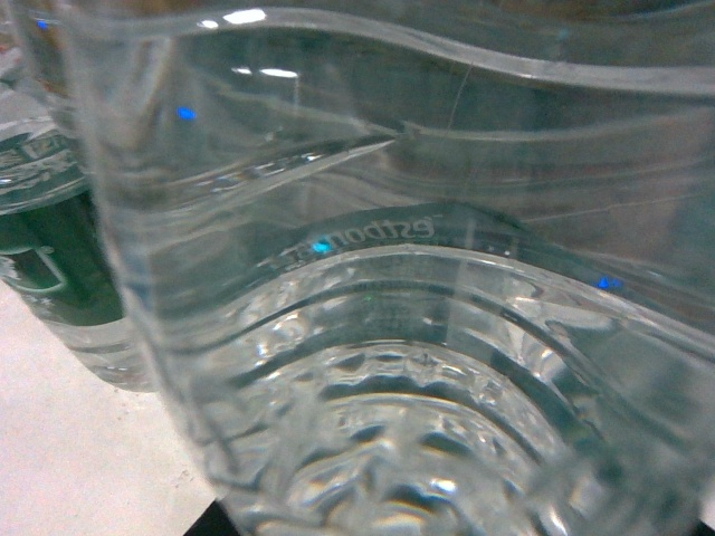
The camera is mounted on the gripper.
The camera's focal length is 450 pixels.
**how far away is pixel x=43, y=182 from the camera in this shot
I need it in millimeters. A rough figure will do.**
roughly 126 millimeters

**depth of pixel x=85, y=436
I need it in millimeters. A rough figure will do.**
roughly 203 millimeters

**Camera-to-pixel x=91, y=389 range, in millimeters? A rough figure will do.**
roughly 219 millimeters

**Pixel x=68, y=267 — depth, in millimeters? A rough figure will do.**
roughly 144 millimeters

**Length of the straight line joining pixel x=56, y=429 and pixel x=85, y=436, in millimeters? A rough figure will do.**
roughly 15 millimeters

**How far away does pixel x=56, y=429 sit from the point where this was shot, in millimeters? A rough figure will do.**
roughly 206 millimeters

